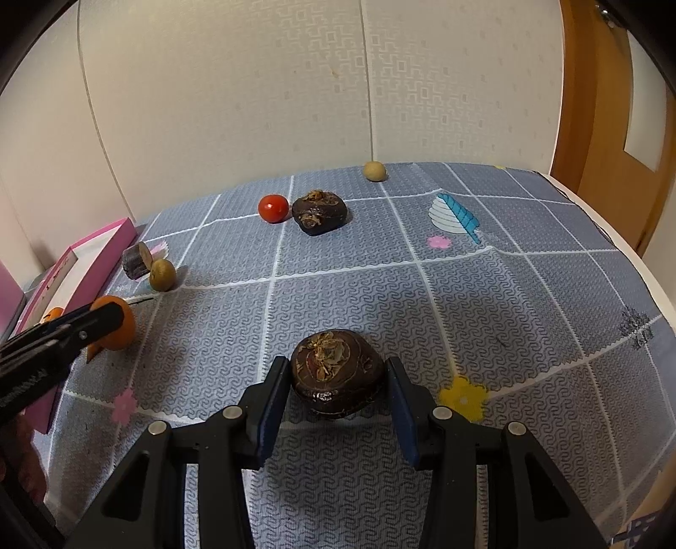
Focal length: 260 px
<question>What depth would a depth sensor at the camera report for the orange at (125, 327)? [centimeters]</question>
<answer>It's 13.6 cm away.</answer>
<question>What's the z-distance of the surface at (447, 91) from the camera? [centimeters]</question>
<answer>Its depth is about 24.3 cm.</answer>
<question>Between the surface at (207, 422) and the surface at (294, 383), what's closest to the camera?</question>
<answer>The surface at (207, 422) is closest.</answer>
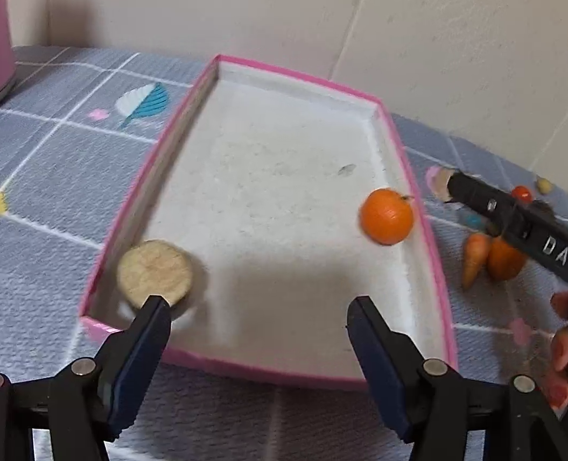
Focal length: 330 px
<question>What depth would a depth sensor at the camera report for the pink-rimmed white tray at (137, 207)? [centimeters]</question>
<answer>It's 17.5 cm away.</answer>
<question>What's the z-distance of the round beige slice at (155, 273) from the camera? [centimeters]</question>
<answer>Its depth is about 14.2 cm.</answer>
<question>Between the surface at (116, 45) and the carrot at (476, 259), what's closest to the camera?</question>
<answer>The carrot at (476, 259) is closest.</answer>
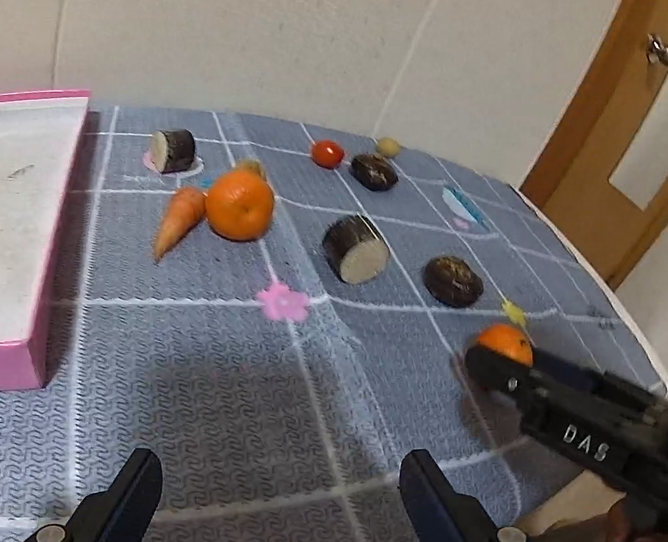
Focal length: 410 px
<question>What depth would a depth sensor at the camera report for the surface at (529, 162)? [centimeters]</question>
<answer>It's 68.0 cm away.</answer>
<question>What's the z-distance of the surface at (241, 494) from the camera? [centimeters]</question>
<answer>Its depth is about 12.8 cm.</answer>
<question>Between the surface at (190, 522) and the surface at (267, 283), what's closest to the camera?</question>
<answer>The surface at (190, 522) is closest.</answer>
